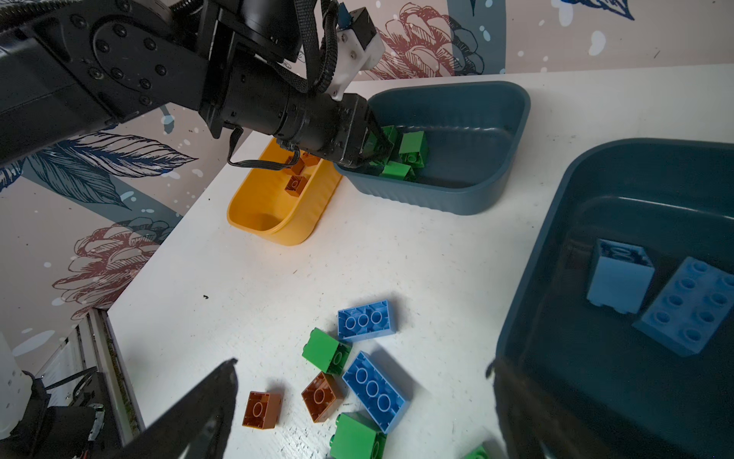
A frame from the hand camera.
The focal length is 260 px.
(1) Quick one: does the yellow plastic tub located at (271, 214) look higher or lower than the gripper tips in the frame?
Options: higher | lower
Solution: higher
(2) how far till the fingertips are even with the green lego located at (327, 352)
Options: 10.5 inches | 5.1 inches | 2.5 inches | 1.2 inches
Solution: 5.1 inches
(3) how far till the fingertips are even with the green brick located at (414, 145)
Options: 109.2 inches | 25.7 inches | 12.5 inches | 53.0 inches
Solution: 12.5 inches
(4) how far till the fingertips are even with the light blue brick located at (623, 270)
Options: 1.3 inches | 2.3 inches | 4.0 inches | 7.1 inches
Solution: 4.0 inches
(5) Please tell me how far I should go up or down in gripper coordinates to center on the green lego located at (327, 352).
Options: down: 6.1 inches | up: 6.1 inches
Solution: down: 6.1 inches
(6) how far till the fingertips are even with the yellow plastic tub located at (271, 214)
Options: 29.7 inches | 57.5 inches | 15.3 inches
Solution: 15.3 inches
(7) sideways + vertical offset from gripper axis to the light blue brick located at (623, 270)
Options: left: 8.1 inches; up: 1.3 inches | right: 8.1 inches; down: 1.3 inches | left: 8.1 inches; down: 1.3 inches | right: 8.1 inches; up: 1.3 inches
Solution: right: 8.1 inches; down: 1.3 inches
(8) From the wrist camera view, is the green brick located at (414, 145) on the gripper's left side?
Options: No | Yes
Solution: No
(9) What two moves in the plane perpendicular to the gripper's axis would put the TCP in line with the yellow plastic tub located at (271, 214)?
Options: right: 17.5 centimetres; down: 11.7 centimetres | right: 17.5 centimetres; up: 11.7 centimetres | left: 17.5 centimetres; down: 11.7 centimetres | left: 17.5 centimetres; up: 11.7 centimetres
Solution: left: 17.5 centimetres; down: 11.7 centimetres
